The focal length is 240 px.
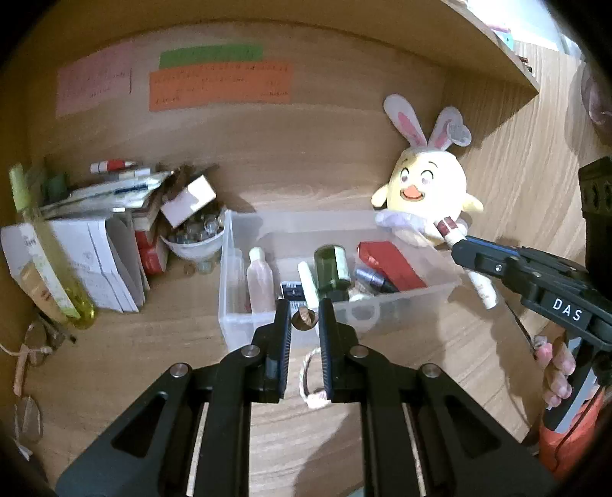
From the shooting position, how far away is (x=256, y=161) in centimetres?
34.5

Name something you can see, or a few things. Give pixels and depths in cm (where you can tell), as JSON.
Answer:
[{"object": "yellow-green bottle", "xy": [46, 252]}, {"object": "yellow bunny plush", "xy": [425, 191], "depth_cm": 33.4}, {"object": "red box", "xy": [390, 264], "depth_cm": 30.9}, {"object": "green bottle", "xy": [331, 268], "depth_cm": 27.1}, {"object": "clear bottle", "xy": [260, 275]}]

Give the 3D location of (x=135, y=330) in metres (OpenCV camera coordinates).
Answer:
(-0.202, 0.100, 0.214)

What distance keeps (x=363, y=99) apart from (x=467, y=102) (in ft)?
0.70

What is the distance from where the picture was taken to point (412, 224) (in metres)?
0.33

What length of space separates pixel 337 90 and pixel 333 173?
0.490 feet

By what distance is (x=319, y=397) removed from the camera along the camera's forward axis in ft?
0.58

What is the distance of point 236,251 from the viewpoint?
313mm

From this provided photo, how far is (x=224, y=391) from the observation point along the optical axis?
5.9 centimetres

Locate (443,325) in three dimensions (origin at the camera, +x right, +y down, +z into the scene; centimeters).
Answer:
(18.5, 10.6, 26.4)

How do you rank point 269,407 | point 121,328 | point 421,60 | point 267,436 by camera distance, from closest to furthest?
point 267,436
point 269,407
point 121,328
point 421,60

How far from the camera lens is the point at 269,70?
263mm

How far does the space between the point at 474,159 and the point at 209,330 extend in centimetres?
50.1

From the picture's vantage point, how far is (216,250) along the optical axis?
314 millimetres

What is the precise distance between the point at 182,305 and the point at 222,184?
0.640ft

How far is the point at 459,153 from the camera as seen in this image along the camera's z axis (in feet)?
1.18

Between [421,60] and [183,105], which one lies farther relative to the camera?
[421,60]

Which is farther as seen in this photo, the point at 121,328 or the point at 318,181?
the point at 318,181
